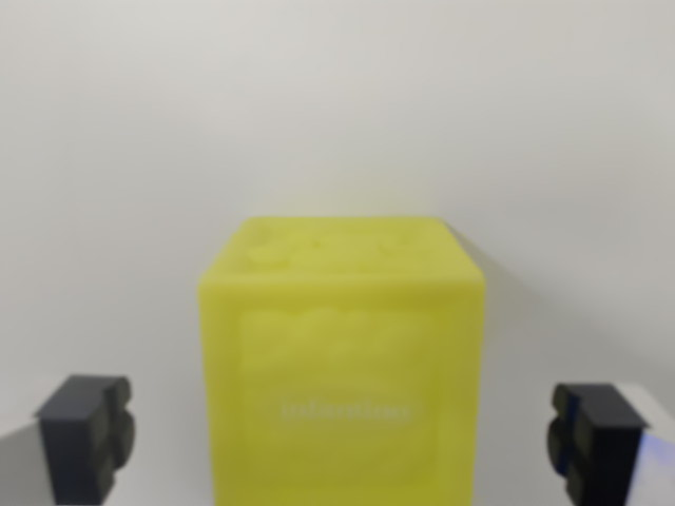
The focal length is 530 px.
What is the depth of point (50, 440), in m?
0.087
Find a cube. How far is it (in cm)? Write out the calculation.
Position in the image: (343, 322)
Opposite edges: (204, 361), (479, 361)
Size in pixels = 479 - 204 = 275 px
True size ≈ 5.1 cm
Distance from the camera = focal length · true size / size in pixels = 530 · 5.1 / 275 = 9.8 cm
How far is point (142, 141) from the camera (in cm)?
14.0
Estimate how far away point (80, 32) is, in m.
0.133
